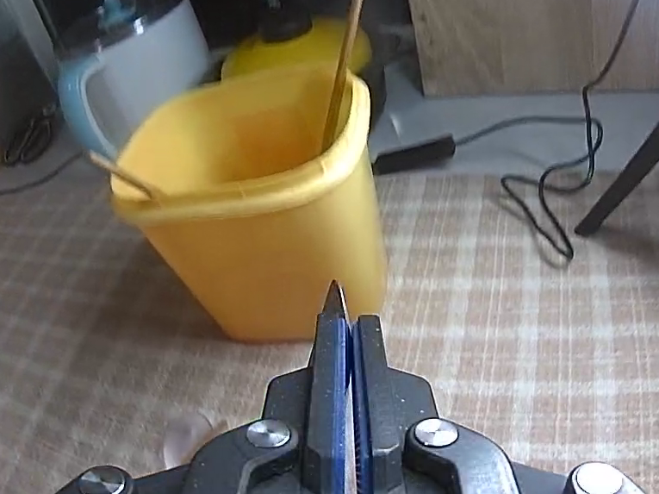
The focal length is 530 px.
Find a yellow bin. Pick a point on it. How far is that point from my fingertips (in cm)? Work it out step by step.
Where the fingertips would meet: at (342, 334), depth ≈ 12.9 cm
Yellow bin: at (258, 216), depth ≈ 25.4 cm
Forward = object depth - fingertip depth = 25.4 - 12.9 = 12.5 cm
Right of the fingertips ≈ -4.0 cm
Down from the fingertips ≈ -2.3 cm
Straight-line distance = sqrt(forward^2 + right^2 + down^2) = sqrt(12.5^2 + (-4.0)^2 + (-2.3)^2) = 13.3 cm
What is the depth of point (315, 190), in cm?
24.3
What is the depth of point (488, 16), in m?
0.468
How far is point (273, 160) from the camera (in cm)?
35.8
